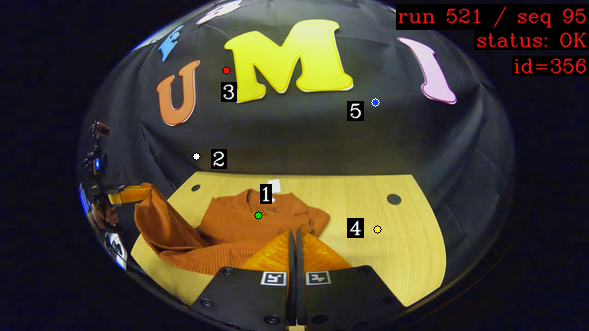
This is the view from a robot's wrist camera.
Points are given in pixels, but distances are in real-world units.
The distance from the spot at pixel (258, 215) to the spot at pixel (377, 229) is 34.4 cm.
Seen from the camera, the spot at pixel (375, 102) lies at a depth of 31.2 cm.
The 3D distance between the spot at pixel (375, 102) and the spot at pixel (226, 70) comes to 45.4 cm.
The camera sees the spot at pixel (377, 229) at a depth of 31.4 cm.
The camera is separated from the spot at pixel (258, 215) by 41.6 cm.
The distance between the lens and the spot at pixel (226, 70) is 31.9 cm.
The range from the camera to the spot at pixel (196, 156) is 58.2 cm.
